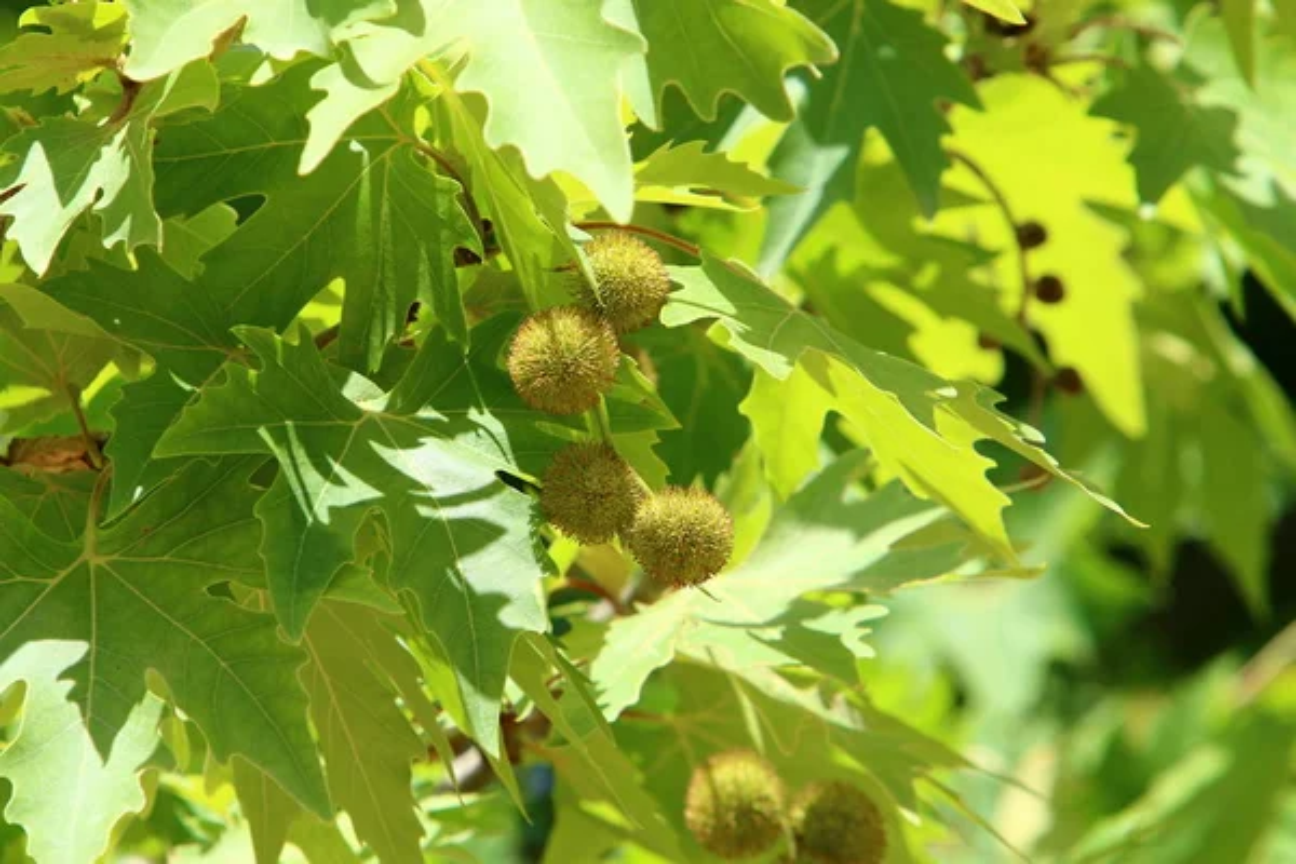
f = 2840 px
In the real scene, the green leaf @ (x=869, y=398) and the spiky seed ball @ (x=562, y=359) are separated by 86 mm, point to point.
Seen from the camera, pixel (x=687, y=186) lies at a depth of 697 mm.
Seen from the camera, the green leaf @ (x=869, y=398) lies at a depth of 712 mm.
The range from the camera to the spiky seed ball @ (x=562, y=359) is 671 mm.
